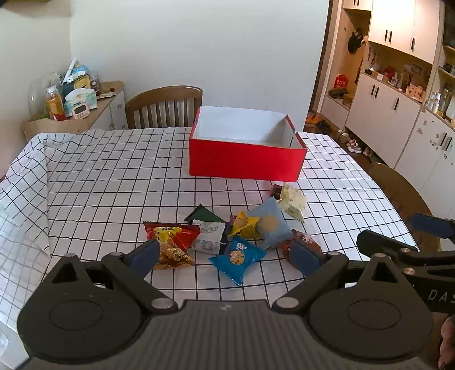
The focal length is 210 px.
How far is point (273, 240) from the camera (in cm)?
37.1
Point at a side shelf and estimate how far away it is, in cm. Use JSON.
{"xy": [88, 122], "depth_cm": 69.5}
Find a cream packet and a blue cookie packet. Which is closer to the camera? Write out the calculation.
Cream packet: pixel (293, 203), depth ≈ 43.2 cm
Blue cookie packet: pixel (235, 259), depth ≈ 32.7 cm
Compare the depths: 32.7 < 43.2
Closer: blue cookie packet
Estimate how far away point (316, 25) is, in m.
0.97
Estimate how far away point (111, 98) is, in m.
0.91
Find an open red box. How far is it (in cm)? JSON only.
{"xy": [244, 160], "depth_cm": 49.5}
